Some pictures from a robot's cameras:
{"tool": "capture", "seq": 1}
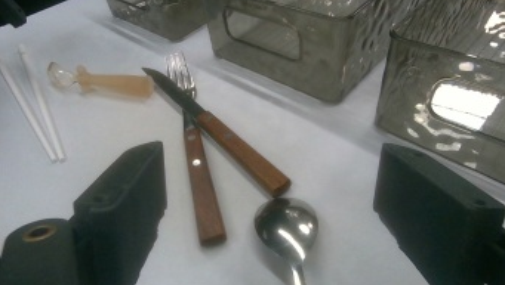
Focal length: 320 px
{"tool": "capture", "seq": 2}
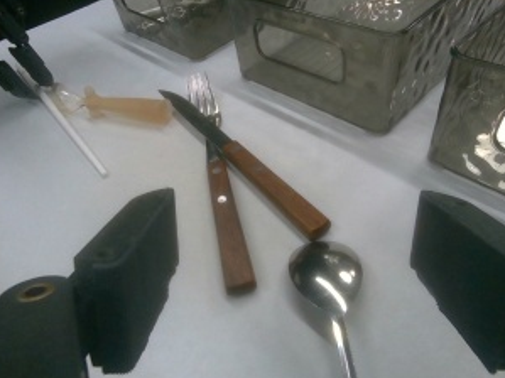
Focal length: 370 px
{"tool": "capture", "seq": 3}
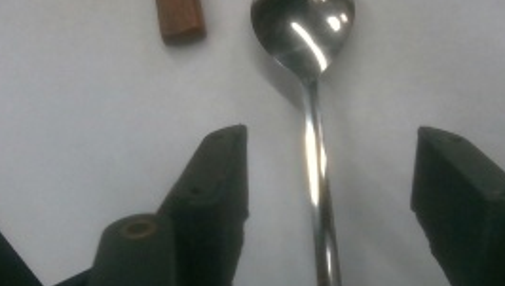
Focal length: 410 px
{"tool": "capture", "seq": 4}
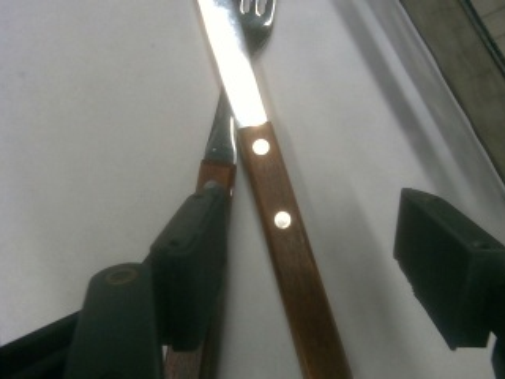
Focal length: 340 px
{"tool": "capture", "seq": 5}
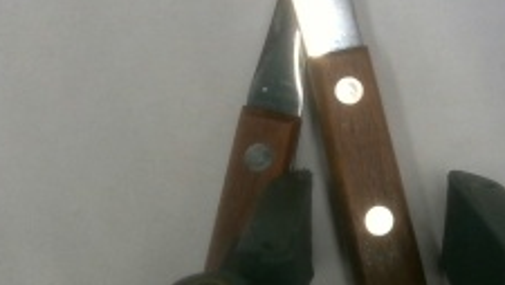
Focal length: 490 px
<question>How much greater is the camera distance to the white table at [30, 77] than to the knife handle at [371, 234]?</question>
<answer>around 0.030 m</answer>
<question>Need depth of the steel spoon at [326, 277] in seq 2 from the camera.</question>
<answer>around 0.182 m</answer>
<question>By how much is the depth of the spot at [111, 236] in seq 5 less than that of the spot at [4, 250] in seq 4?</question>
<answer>0.026 m</answer>
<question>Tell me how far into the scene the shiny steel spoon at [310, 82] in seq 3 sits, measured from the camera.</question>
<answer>around 0.139 m</answer>
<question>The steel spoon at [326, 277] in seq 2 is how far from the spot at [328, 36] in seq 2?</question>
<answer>around 0.152 m</answer>
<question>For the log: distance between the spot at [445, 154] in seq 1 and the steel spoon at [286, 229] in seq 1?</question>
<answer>around 0.120 m</answer>
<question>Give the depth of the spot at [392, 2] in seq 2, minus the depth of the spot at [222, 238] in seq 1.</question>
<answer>0.209 m</answer>
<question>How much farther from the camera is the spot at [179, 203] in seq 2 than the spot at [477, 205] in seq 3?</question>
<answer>0.177 m</answer>
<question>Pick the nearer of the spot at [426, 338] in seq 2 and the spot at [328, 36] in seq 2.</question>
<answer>the spot at [426, 338] in seq 2</answer>
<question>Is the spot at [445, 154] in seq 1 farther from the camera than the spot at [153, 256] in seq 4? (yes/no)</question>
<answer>yes</answer>
